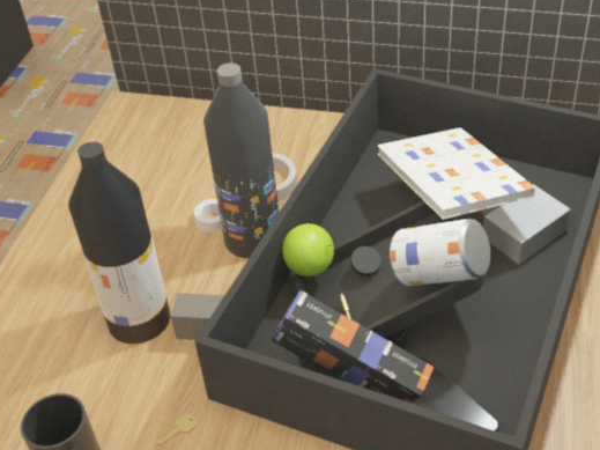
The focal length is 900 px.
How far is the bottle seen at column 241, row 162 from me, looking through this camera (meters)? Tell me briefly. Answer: 1.2 m or so.
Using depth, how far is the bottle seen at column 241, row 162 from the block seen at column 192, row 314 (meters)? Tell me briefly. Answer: Straight line: 0.2 m.
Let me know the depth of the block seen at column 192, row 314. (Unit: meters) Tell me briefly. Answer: About 1.2 m from the camera.
